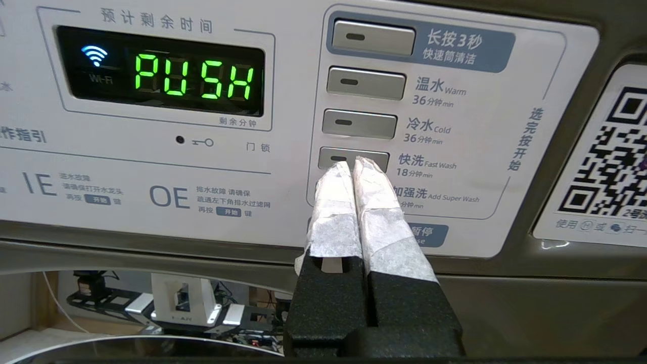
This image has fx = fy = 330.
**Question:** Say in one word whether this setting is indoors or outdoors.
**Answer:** Indoors

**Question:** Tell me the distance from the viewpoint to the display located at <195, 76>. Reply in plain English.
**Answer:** Estimated at 12.5 cm.

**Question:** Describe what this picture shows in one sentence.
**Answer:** A black gripper with whitish, tape-like wrapping on its fingertips reaches toward the buttons on a washing machine's control panel, beside a display with green letters reading PUSH.

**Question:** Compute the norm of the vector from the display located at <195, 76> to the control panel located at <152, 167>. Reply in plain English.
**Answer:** It's about 4.6 cm.

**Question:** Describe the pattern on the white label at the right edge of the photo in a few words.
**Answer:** black-and-white QR code

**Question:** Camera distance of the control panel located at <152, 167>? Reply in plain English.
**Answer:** 14.3 cm.

